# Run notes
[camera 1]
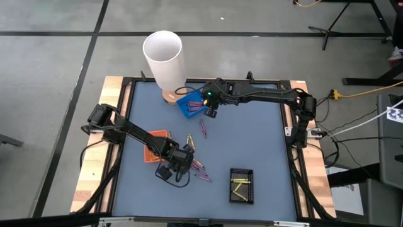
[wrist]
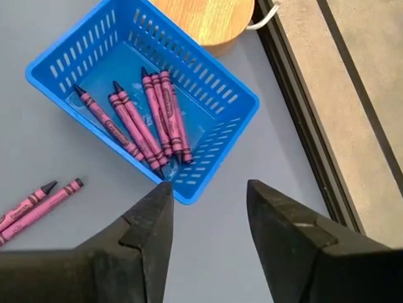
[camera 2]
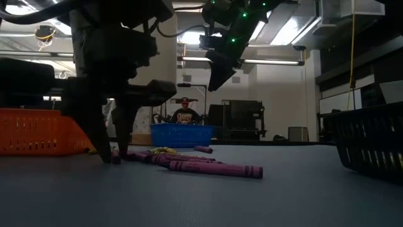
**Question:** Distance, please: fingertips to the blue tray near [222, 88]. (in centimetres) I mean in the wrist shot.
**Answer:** Measured at the fingertips, my distance to the blue tray near [222, 88] is 15.9 cm.

